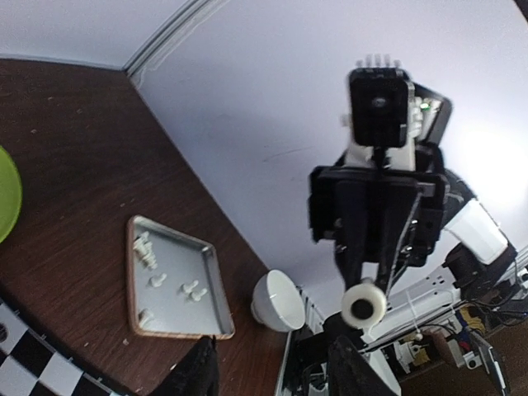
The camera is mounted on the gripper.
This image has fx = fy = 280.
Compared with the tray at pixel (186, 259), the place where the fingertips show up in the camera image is lower.
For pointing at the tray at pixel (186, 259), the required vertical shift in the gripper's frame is down.
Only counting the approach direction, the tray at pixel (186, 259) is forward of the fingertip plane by 284 millimetres.
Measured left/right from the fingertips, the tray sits 138 millimetres left.
